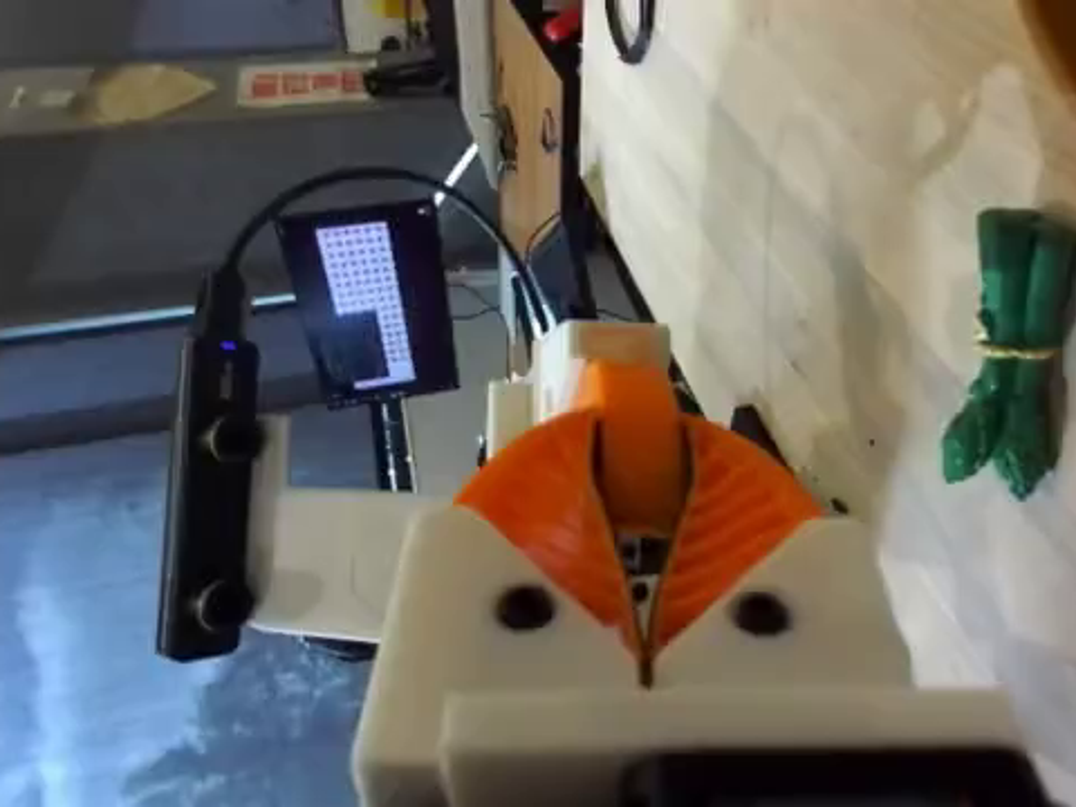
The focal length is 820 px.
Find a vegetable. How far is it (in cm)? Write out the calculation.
Location: (1012, 348)
Edges: (995, 472), (1038, 208)
Span in pixels = sqrt((1038 - 995)**2 + (472 - 208)**2) = 267 px
Real span ~ 9.1 cm
Depth = focal length * real span / span in pixels = 820 * 9.1 / 267 = 27.9 cm
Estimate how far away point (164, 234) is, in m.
2.443
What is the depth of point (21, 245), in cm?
230.8
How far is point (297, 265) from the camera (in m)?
1.712
